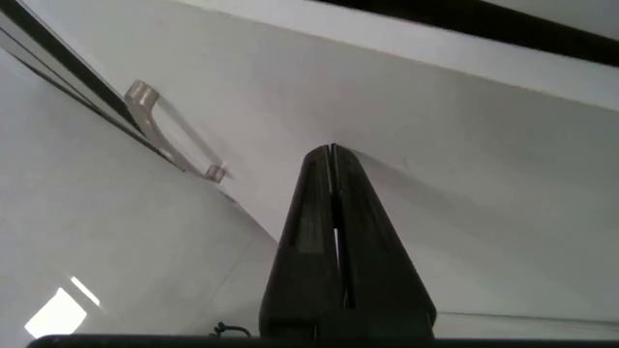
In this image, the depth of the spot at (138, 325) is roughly 78 cm.
